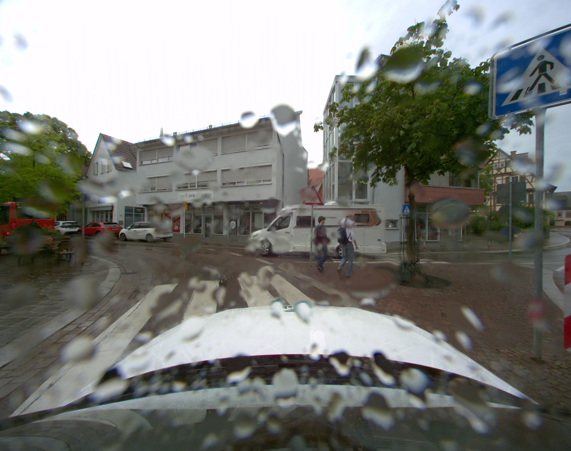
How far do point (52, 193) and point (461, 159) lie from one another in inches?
672

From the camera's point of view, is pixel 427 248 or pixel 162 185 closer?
pixel 427 248

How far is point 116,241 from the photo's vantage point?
18353 millimetres

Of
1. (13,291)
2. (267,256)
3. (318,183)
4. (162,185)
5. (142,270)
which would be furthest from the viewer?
(318,183)

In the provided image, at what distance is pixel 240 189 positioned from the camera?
16.9 m

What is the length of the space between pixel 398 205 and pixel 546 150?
14.4 metres

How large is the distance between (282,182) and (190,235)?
1009 cm

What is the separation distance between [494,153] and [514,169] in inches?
1523

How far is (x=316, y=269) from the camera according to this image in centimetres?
708

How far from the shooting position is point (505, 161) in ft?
106

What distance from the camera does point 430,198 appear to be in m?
15.7

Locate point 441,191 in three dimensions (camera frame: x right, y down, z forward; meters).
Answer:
(11.35, -2.43, 15.95)

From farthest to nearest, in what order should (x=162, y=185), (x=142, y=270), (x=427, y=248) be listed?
(x=162, y=185)
(x=427, y=248)
(x=142, y=270)

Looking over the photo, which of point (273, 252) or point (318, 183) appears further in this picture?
point (318, 183)

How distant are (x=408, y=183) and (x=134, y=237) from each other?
19501 millimetres

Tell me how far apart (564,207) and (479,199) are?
94.7m

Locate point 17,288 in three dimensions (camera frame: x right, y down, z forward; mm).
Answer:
(-6030, 1412, 4745)

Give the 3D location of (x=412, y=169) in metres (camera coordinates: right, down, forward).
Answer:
(3.46, -1.52, 6.03)

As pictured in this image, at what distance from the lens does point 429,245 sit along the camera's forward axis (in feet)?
54.4

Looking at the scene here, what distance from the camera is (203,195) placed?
18.2 m

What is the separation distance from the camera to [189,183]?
18998 mm

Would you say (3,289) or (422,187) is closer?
(3,289)

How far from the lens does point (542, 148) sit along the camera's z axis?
2211 mm
